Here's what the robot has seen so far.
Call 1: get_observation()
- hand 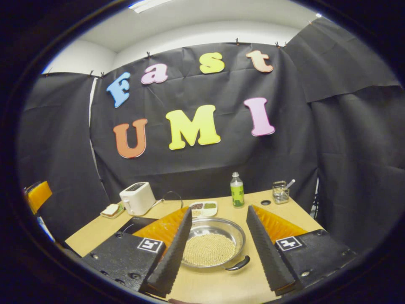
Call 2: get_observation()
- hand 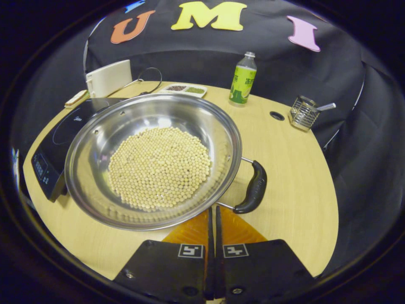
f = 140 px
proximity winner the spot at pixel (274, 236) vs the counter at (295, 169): spot at pixel (274, 236)
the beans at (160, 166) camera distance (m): 0.199
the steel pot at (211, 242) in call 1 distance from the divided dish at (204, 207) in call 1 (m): 0.296
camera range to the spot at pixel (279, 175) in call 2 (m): 0.226
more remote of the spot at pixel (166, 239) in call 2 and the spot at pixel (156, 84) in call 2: spot at pixel (156, 84) in call 2
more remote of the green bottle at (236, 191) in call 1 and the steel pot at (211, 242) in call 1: green bottle
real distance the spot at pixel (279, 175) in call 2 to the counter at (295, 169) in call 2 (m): 0.054
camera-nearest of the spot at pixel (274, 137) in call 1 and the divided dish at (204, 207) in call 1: divided dish at (204, 207) in call 1
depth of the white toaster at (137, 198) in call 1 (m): 0.632
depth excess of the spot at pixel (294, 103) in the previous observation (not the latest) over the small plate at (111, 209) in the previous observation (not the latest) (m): 0.183
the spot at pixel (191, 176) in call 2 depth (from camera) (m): 0.190
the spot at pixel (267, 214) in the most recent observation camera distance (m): 0.170
